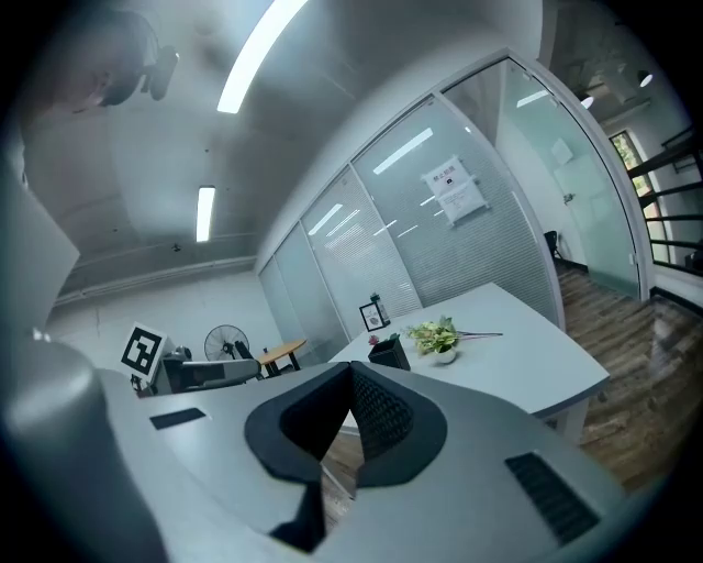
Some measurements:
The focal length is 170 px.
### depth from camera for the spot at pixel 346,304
approx. 6.9 feet

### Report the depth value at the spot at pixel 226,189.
approx. 8.0 feet

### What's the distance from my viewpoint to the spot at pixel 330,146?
approx. 5.9 feet

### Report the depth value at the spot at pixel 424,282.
approx. 4.7 feet

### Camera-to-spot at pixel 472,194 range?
approx. 3.4 feet

